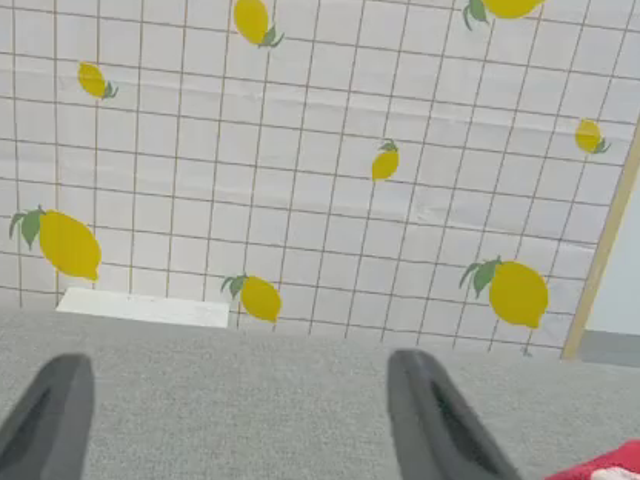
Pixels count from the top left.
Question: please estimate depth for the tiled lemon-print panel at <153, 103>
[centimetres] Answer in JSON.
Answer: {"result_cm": 90.7}

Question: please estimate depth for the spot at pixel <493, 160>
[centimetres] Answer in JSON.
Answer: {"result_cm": 96.6}

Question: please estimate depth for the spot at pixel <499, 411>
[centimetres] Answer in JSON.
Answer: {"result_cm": 42.6}

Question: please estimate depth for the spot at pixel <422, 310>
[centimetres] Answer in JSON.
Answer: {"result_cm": 103.2}

